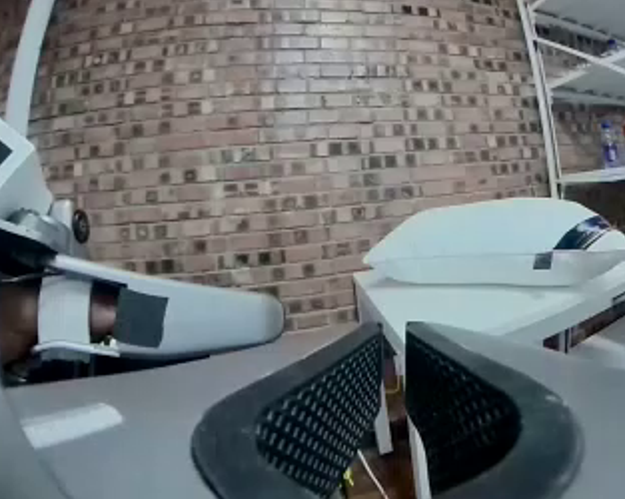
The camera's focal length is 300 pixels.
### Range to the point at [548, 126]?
0.939 meters

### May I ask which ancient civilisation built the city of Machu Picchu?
Machu Picchu was built by the Inca civilisation in the fifteenth century.

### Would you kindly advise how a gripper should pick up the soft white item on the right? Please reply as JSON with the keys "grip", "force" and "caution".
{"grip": "pinch a corner or a fold of the fabric between the jaws", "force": "gentle but firm enough that the fabric does not slip", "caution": "lift slowly, as the soft shape may sag or swing"}

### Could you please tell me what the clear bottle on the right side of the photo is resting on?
The bottle is resting on a white shelf in front of the brick wall.

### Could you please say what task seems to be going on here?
A robot seems to be working at a table, possibly getting ready to handle the white pillow, though the exact task isn't clear.

